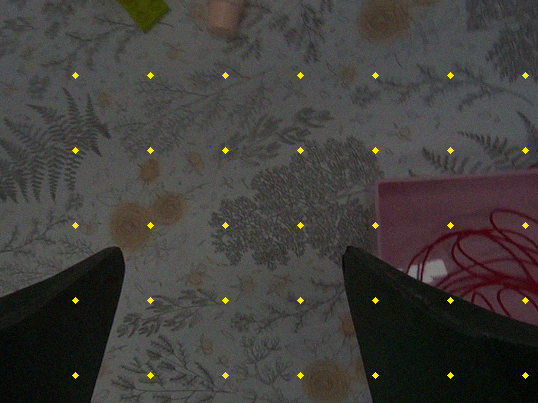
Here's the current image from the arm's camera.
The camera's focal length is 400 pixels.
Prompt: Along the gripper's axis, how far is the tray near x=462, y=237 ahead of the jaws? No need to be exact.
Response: Close to 9 cm.

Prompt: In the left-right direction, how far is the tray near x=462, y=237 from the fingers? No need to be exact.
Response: Estimate: 17 cm to the right.

